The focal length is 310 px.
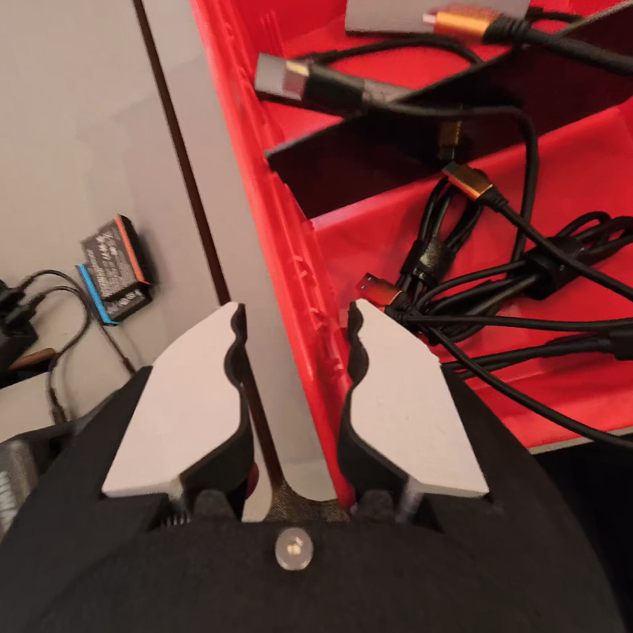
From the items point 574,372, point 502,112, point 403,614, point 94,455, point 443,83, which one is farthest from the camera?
point 574,372

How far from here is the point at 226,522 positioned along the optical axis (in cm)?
5.3

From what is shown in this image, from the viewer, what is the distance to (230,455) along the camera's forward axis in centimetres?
6.7

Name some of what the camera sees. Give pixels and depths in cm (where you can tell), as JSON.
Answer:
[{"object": "orange-collared USB-C plug", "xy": [461, 21], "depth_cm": 12.6}, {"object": "grey USB hub", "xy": [388, 7], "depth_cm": 20.8}, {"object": "black divider", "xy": [367, 159], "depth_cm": 15.7}, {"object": "grey table", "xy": [23, 118], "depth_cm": 27.1}, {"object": "black plug", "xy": [327, 81], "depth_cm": 11.4}, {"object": "red bin", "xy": [278, 215]}]

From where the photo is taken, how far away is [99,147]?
0.26 meters

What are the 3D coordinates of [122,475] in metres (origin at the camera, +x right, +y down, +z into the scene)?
(-0.039, 0.032, 0.059)

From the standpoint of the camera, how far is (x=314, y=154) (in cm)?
14.0

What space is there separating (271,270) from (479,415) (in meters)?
0.08

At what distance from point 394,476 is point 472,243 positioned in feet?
0.57

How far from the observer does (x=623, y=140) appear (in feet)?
0.63

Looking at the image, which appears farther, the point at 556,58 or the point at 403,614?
the point at 556,58

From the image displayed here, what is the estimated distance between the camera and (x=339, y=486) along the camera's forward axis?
0.11 metres

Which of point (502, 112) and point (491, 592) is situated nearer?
point (491, 592)

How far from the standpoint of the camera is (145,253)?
0.807 feet

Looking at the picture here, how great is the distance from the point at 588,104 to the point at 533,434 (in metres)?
0.17

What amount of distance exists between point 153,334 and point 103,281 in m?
0.05

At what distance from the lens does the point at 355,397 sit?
0.08 meters

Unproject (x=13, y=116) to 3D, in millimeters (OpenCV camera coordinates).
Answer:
(-274, -179, 273)
